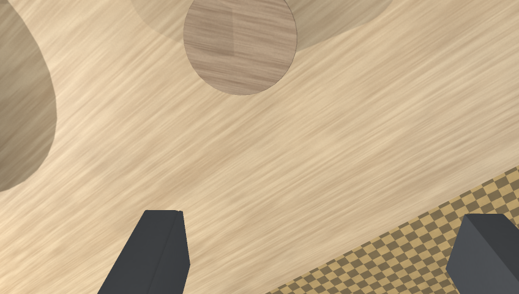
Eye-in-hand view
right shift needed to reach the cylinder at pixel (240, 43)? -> no
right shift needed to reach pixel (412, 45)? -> yes
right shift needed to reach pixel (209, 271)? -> no
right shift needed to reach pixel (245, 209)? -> no
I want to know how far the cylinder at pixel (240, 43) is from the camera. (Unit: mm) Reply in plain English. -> Roughly 149 mm from the viewpoint.
